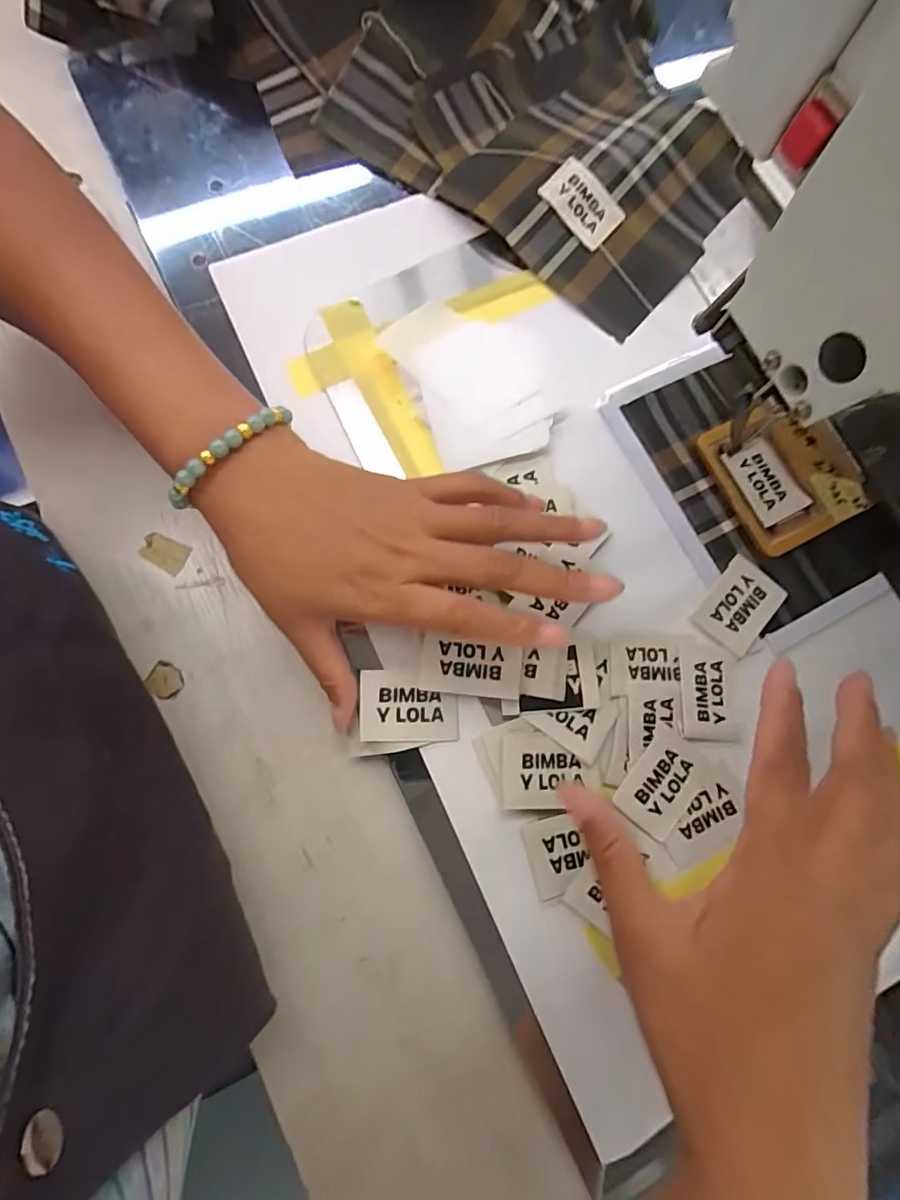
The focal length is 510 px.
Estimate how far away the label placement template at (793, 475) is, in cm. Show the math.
Endpoints: (754, 407), (823, 534)
True size ≈ 8.4 cm
Apparent size = √((823 − 754)² + (534 − 407)²) = 145 px
Depth = focal length × true size / apparent size = 510 × 8.4 / 145 = 29.5 cm
